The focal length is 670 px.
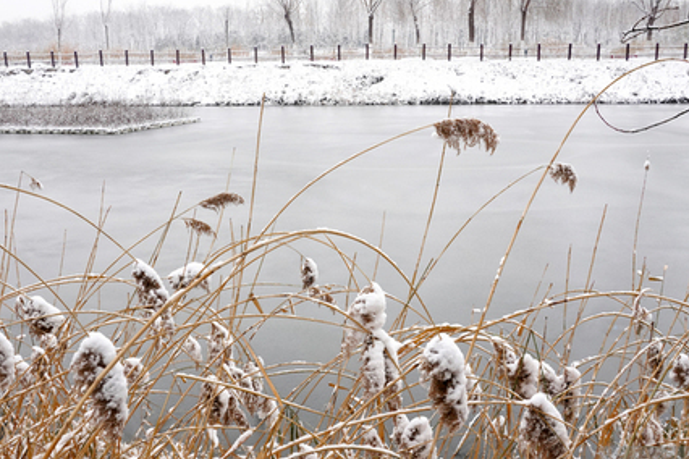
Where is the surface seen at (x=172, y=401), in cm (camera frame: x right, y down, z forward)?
(-76, 76, 292)

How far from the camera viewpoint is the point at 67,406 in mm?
1375

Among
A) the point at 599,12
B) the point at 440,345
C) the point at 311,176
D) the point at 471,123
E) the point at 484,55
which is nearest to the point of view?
the point at 440,345

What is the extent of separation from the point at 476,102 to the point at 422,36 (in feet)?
105

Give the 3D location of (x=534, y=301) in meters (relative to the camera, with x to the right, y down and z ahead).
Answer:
(1.04, 0.40, 3.69)

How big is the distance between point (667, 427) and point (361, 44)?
129 feet

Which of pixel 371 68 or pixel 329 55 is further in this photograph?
pixel 329 55

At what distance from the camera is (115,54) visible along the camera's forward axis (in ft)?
104

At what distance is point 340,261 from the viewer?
455cm

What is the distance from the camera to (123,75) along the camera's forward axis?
24902 millimetres

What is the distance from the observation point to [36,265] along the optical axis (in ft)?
14.3

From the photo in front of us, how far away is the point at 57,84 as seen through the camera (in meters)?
23.9

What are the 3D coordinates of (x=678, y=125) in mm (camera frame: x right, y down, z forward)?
(6453, -2009, 13262)

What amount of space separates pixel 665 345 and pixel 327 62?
24.9 m

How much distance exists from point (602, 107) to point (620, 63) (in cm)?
871

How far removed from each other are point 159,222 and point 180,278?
4.40m

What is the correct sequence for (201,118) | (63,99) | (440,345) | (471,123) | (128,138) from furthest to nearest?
(63,99), (201,118), (128,138), (471,123), (440,345)

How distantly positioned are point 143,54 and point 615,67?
20628 millimetres

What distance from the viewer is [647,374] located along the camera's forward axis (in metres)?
1.87

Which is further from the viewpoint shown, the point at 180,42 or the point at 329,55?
the point at 180,42

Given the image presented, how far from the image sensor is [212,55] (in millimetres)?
31180

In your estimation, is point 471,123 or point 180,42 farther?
point 180,42

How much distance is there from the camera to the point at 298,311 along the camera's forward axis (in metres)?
3.71
